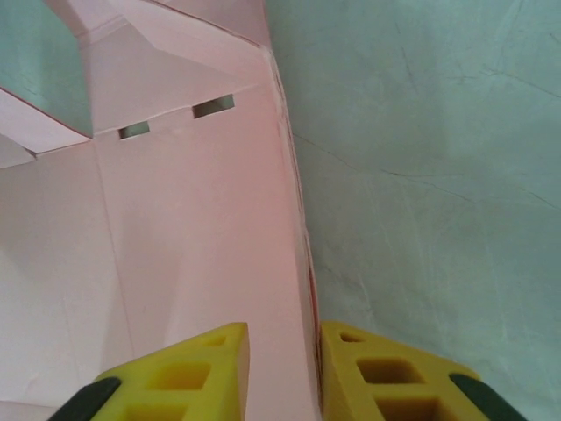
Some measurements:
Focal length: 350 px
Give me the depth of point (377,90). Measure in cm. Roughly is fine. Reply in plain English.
Roughly 12 cm from the viewpoint.
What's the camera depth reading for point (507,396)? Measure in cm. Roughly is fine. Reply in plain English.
The depth is 12 cm.
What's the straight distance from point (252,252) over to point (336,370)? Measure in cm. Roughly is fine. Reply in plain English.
They're about 8 cm apart.
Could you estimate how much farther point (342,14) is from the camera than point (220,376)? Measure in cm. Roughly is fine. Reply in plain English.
That's about 6 cm.
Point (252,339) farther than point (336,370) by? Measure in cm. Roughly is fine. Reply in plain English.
Looks like 8 cm.
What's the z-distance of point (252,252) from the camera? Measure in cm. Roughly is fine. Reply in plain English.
Somewhere near 14 cm.
